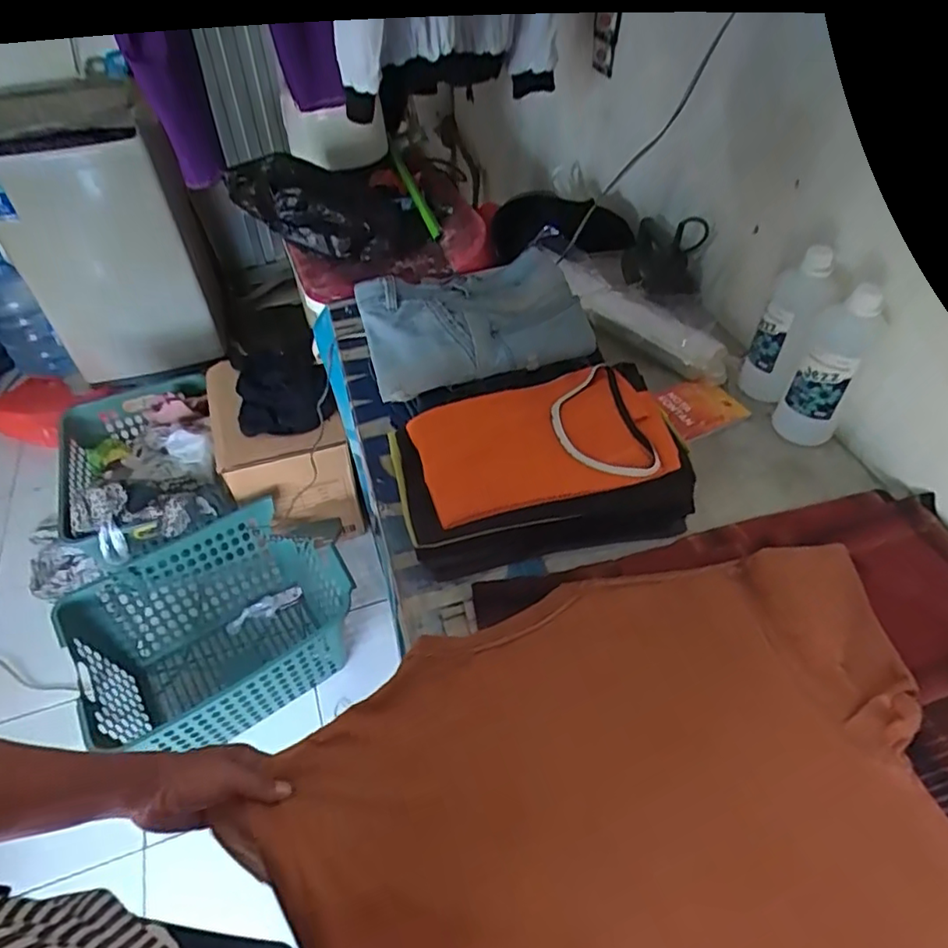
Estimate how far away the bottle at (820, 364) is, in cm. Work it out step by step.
Endpoints: (868, 282), (794, 444)
Actual size ≈ 24.1 cm
Apparent size = √((868 − 794)² + (444 − 282)²) = 178 px
Focal length ≈ 620 px
Depth = focal length × actual size ÷ apparent size = 620 × 24.1 ÷ 178 = 83.9 cm
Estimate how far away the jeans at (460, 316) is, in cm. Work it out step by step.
Endpoints: (369, 356), (580, 302)
Actual size ≈ 30.5 cm
Apparent size = √((580 − 369)² + (356 − 302)²) = 218 px
Depth = focal length × actual size ÷ apparent size = 620 × 30.5 ÷ 218 = 86.7 cm
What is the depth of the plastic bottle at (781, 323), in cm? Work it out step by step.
Endpoints: (830, 247), (747, 396)
Actual size ≈ 24.4 cm
Apparent size = √((830 − 747)² + (396 − 247)²) = 171 px
Depth = focal length × actual size ÷ apparent size = 620 × 24.4 ÷ 171 = 88.5 cm
